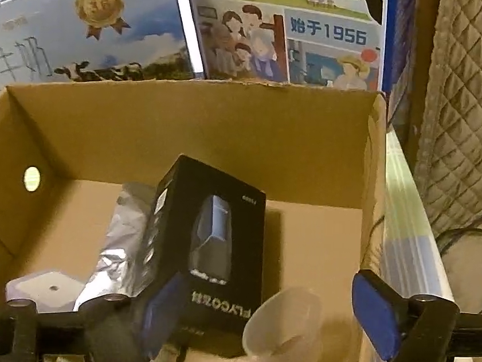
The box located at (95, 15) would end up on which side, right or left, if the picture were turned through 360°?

Left

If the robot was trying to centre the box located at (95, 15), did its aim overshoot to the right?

Yes

